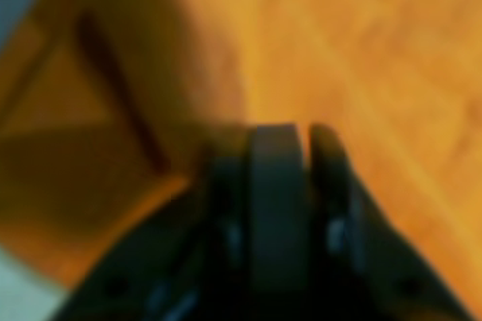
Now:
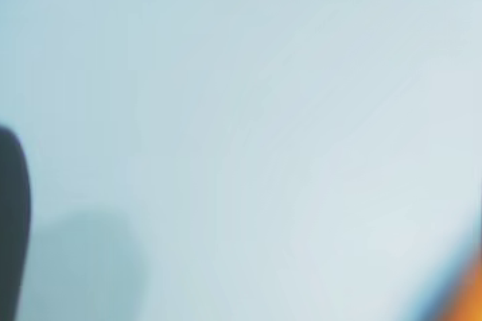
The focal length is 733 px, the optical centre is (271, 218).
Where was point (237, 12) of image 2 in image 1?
out of view
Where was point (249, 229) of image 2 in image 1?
out of view
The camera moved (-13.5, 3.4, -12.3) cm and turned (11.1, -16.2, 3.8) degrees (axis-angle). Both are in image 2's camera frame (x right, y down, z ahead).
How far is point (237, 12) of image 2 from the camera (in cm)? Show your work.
Match in image 1: out of view, so can't triangulate
Estimated depth ≈ 23.2 cm
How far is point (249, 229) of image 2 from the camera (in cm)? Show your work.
Match in image 1: out of view, so can't triangulate
Estimated depth ≈ 22.4 cm
